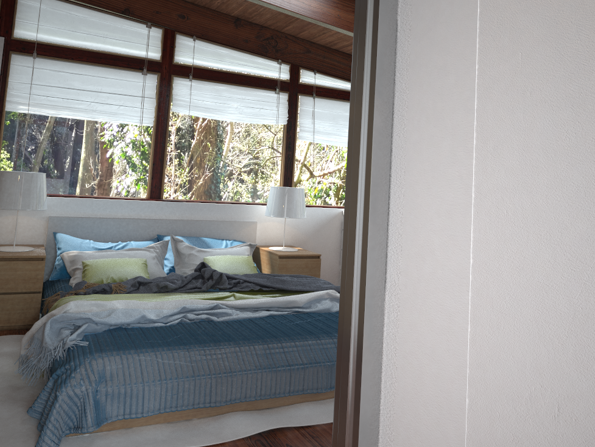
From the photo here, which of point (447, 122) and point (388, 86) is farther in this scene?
point (388, 86)

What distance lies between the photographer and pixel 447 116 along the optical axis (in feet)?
3.12

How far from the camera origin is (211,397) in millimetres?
2703

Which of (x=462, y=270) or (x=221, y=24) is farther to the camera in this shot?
(x=221, y=24)

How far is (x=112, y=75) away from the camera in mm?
4678

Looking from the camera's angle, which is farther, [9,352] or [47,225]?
[47,225]

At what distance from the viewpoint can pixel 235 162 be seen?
17.5ft

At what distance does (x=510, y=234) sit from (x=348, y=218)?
0.39 m

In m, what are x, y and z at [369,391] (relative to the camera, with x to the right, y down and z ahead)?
(0.14, 0.32, 1.12)

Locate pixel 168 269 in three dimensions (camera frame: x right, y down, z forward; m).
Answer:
(-1.08, 0.37, 4.60)

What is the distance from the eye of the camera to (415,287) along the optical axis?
104 centimetres

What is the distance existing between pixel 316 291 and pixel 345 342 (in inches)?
107

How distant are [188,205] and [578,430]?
4.51m

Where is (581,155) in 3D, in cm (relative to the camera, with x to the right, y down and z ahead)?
(39, -9, 72)

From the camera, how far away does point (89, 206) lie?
182 inches

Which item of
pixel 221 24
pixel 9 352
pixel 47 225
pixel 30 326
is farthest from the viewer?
pixel 221 24

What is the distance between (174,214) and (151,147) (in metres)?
0.66

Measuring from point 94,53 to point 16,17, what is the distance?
2.23 feet

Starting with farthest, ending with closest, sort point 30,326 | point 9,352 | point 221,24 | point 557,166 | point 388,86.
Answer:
point 221,24 > point 30,326 > point 9,352 > point 388,86 > point 557,166

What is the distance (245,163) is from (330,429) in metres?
3.16

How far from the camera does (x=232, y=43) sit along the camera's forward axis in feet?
17.1

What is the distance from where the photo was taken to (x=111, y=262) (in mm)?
4022

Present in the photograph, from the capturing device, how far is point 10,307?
153 inches
